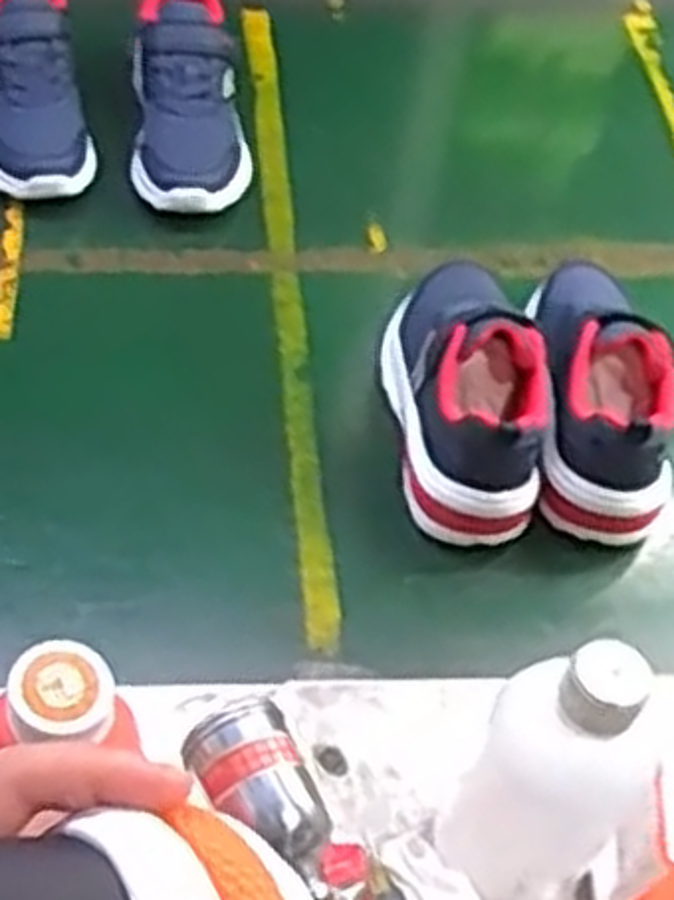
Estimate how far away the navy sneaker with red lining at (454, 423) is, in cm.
88.5
